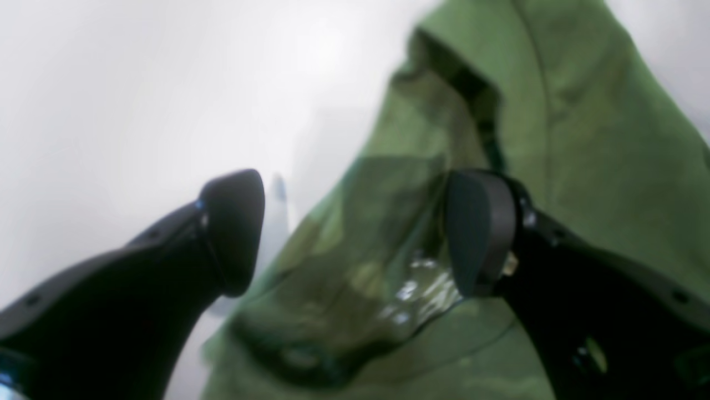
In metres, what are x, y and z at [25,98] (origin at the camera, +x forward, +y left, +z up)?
(0.133, 0.152, 0.047)

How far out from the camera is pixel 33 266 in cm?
15.2

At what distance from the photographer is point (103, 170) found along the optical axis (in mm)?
144

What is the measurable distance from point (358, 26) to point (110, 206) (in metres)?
0.147

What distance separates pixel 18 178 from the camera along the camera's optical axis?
14.3cm

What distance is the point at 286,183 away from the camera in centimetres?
14.8

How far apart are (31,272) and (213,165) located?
114 mm

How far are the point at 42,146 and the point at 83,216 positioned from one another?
0.119 ft

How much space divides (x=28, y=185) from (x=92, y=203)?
31 millimetres

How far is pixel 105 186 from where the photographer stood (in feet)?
0.478

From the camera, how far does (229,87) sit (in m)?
0.136

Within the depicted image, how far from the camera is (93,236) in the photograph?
150 mm

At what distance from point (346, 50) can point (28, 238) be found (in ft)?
0.603

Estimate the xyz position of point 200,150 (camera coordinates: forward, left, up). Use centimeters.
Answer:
(14.2, 7.6, 2.5)

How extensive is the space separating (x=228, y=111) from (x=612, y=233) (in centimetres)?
17.2

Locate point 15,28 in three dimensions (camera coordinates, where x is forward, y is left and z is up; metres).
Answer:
(0.126, 0.150, 0.076)

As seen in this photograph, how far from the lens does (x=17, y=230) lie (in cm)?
14.9

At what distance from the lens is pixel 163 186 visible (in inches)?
5.75
